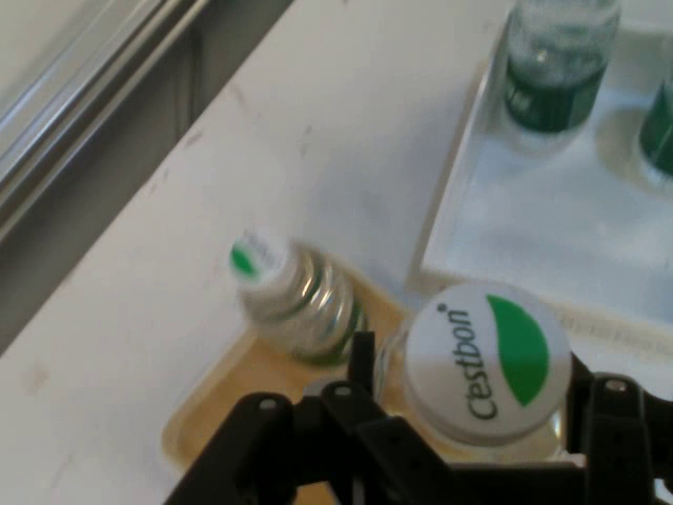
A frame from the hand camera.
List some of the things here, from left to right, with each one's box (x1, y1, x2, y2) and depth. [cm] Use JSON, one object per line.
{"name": "wooden tray", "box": [162, 265, 406, 505], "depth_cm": 46.6}
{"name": "white tray", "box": [421, 27, 673, 378], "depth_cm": 45.1}

